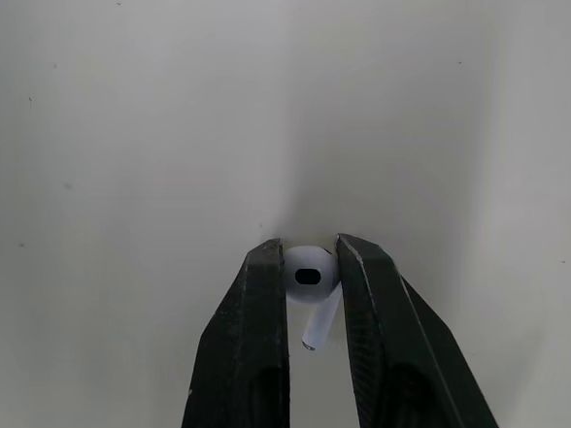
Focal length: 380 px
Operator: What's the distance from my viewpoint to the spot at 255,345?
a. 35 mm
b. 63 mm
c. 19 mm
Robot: b.
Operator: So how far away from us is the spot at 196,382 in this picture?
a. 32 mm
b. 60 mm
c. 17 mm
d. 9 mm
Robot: b.
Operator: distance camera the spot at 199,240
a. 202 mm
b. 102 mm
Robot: b.
